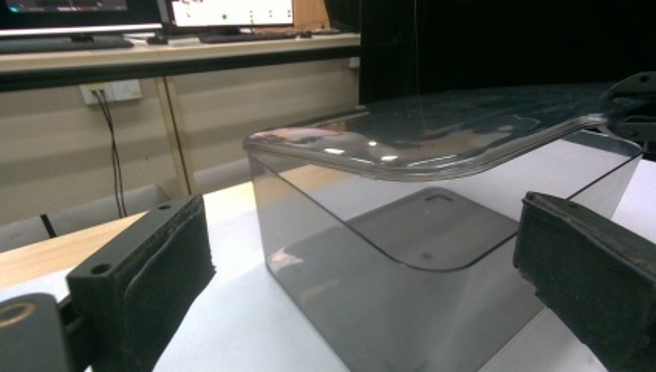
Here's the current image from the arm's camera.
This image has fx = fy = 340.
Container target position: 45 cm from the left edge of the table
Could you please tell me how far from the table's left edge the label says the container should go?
45 cm
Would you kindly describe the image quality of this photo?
Slightly soft and grainy
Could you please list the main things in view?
In view are a transparent container with a lid, two dark gripper fingers, a table, monitors on a desk, and a wall socket with cables.
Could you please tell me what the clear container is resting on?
The clear container is resting on a white surface.
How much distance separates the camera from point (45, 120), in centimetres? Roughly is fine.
~106 centimetres
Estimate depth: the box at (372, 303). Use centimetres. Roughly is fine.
~15 centimetres
